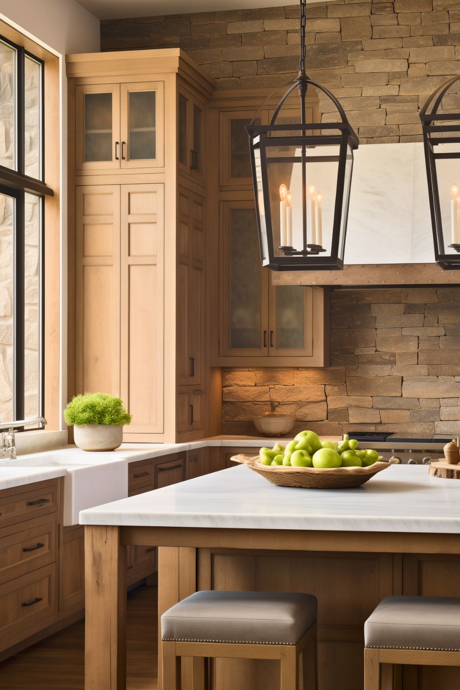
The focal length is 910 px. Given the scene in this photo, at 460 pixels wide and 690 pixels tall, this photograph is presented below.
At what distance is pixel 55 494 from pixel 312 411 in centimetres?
222

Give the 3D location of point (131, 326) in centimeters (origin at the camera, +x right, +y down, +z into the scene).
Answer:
(-58, -11, 541)

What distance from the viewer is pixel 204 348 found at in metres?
5.79

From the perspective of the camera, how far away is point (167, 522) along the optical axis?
2327 millimetres

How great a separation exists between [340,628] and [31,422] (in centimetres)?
243

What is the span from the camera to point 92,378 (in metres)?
5.48

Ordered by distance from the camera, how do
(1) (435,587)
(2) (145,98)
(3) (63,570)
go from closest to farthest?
(1) (435,587) < (3) (63,570) < (2) (145,98)

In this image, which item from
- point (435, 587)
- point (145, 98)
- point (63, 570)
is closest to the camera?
point (435, 587)

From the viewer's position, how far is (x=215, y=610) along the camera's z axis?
7.57 feet

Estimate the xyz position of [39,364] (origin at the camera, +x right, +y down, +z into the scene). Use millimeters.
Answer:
(-1119, 116, 5418)

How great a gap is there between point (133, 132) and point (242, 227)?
0.95 metres

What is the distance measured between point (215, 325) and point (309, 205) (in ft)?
11.8

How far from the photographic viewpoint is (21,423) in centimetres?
463

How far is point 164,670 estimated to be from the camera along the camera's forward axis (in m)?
2.32

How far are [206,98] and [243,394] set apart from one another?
1.95m

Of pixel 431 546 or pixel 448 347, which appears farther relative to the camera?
pixel 448 347

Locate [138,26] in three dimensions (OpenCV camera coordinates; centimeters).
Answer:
(-61, -213, 610)

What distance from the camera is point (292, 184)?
232 centimetres

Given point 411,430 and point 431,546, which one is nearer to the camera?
point 431,546

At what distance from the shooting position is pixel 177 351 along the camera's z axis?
5.33 metres

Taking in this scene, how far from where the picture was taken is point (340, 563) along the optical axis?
2.72 meters

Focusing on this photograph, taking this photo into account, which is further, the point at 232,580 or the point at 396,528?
the point at 232,580

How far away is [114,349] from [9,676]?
2.14 metres
